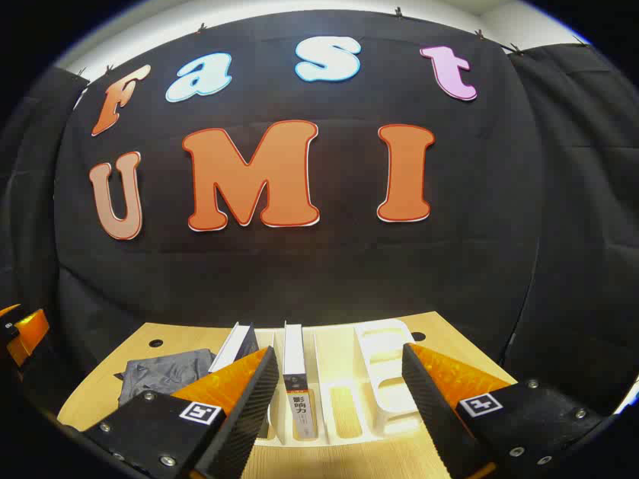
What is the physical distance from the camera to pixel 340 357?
499mm

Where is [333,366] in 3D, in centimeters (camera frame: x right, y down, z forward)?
(3.0, 33.6, 50.2)

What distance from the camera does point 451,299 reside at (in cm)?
82.1

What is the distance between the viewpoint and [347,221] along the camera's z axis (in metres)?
0.724

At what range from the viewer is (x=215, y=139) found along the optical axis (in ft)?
2.051

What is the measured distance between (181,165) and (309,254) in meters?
0.515

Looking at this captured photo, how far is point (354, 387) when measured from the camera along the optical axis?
0.474 m

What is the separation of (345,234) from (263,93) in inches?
22.22

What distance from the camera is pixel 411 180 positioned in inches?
27.78

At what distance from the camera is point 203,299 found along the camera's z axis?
29.71 inches

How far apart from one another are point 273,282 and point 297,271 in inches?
3.47

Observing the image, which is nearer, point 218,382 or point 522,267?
point 218,382

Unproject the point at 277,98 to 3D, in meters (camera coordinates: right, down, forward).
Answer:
(-0.130, -0.483, 0.620)

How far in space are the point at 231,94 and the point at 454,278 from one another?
104.9 centimetres

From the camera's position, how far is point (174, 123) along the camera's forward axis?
1.988 feet

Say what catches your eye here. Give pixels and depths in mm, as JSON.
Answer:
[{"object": "white bookshelf", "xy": [386, 379], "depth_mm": 341}]

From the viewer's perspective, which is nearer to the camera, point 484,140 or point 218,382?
point 218,382

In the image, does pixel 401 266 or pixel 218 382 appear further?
pixel 401 266
